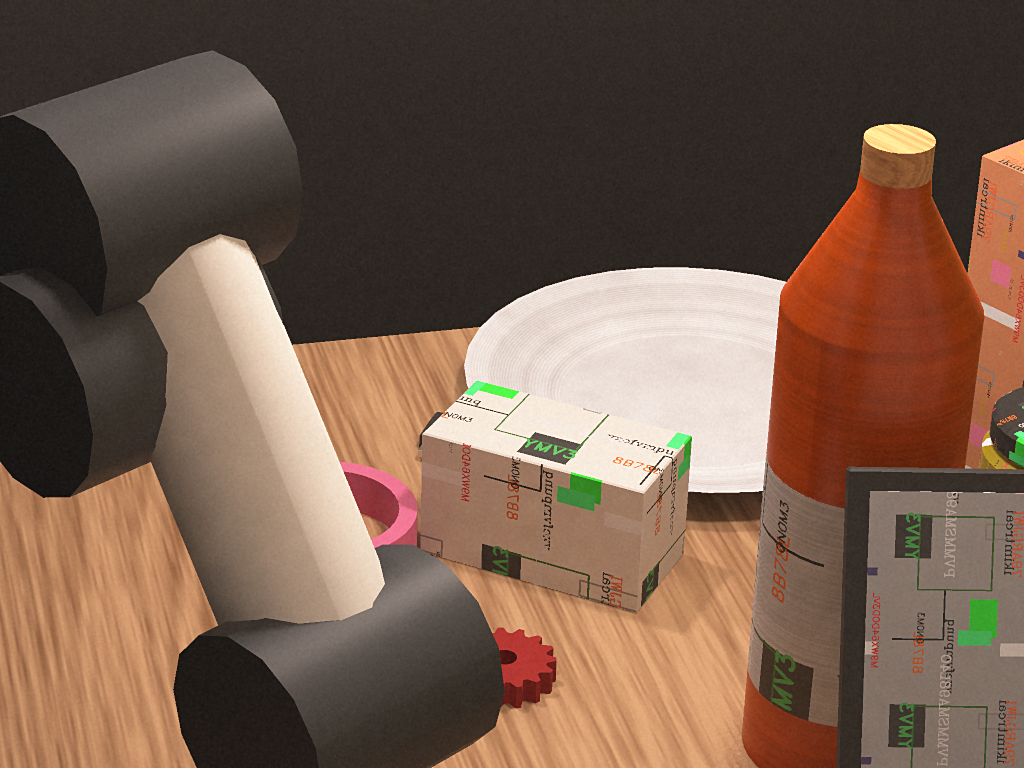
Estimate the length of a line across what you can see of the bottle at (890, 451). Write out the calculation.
Real size ≈ 8.6 cm
Opposite edges: (767, 440), (965, 458)
Size in the image = sqrt((965 - 767)^2 + (458 - 440)^2) = 199 px
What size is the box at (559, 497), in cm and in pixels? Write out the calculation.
Real size ≈ 14.1 cm
Opposite edges: (422, 462), (684, 529)
Size in the image = sqrt((684 - 422)^2 + (529 - 462)^2) = 270 px
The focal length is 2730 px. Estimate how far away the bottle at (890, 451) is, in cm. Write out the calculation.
Depth = focal length * real size / size in the image = 2730 * 8.6 / 199 = 118.0 cm
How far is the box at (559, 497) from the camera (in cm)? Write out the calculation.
Depth = focal length * real size / size in the image = 2730 * 14.1 / 270 = 142.6 cm
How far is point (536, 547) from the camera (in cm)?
139.0
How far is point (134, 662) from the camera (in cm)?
133.1
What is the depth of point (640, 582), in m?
1.375
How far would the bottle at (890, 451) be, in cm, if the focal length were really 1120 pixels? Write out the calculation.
Depth = focal length * real size / size in the image = 1120 * 8.6 / 199 = 48.4 cm
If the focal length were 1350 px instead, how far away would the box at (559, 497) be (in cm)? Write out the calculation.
Depth = focal length * real size / size in the image = 1350 * 14.1 / 270 = 70.5 cm
